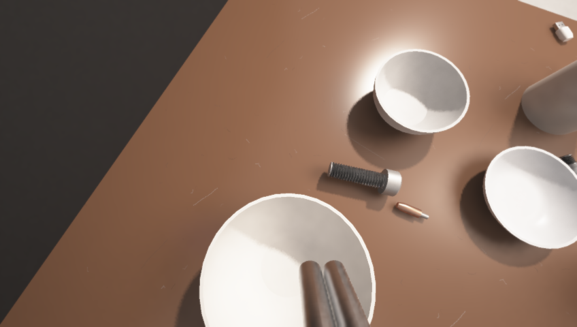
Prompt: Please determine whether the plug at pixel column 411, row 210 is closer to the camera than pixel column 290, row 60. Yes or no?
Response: yes

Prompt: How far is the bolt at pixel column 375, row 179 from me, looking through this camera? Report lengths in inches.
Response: 10.5 inches

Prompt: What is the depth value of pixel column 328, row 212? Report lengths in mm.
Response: 228 millimetres

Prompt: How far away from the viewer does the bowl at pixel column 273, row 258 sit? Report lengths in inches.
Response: 10.3 inches

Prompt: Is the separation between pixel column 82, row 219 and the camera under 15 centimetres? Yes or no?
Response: no

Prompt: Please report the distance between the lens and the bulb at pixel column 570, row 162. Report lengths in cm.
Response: 28.4 centimetres

